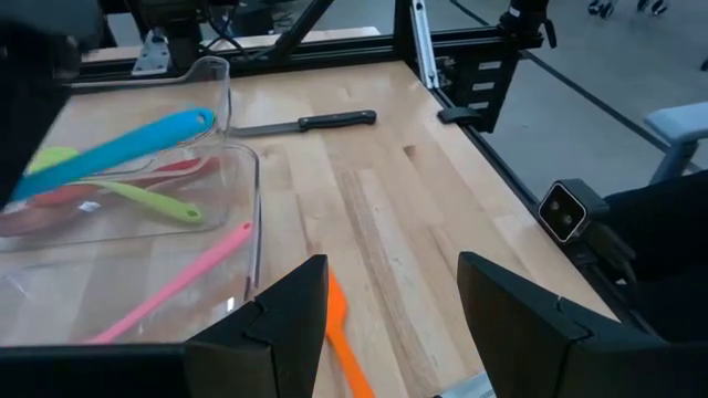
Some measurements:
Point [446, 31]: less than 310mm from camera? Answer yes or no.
no
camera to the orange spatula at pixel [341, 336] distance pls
I'd estimate 278mm.
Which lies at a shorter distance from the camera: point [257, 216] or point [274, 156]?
Point [257, 216] is closest.
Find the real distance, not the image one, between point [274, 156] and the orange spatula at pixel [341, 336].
250mm
